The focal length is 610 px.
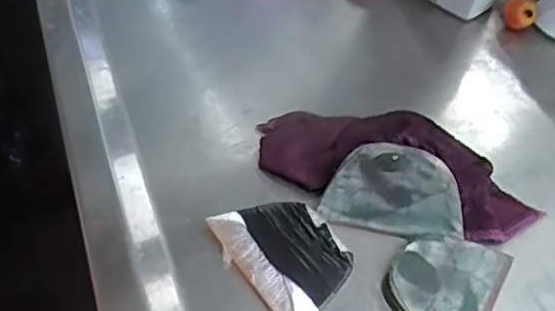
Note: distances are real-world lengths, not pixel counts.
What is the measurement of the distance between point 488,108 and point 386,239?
0.554 ft

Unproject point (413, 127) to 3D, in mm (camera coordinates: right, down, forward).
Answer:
(90, -19, 411)

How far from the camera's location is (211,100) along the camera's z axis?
1.441ft

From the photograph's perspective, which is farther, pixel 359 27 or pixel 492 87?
pixel 359 27

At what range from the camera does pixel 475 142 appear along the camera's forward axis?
44.3cm

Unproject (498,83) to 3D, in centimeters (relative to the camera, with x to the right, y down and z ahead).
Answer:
(17.8, -5.8, 49.8)

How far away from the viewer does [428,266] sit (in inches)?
13.78

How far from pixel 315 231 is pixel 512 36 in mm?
300

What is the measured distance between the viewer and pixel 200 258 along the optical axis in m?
0.357

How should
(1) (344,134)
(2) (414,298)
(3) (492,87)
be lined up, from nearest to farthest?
1. (2) (414,298)
2. (1) (344,134)
3. (3) (492,87)

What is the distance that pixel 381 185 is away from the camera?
379mm

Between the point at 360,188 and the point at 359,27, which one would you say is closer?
the point at 360,188

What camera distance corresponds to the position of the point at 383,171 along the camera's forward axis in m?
0.381

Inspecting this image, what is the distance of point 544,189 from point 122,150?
47.3cm

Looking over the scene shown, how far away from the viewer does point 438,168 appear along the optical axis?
1.253 feet

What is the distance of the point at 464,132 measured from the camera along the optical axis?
44.8 cm

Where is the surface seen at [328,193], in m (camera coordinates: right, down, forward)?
(0.031, 0.024, 0.380)

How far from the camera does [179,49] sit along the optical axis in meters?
0.632

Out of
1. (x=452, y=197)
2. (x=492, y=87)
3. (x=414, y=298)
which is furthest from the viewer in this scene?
(x=492, y=87)

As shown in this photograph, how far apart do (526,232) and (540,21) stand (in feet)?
0.784

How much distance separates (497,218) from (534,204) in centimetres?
4.3

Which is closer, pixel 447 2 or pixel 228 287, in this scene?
pixel 228 287

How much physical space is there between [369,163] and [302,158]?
4.5 cm
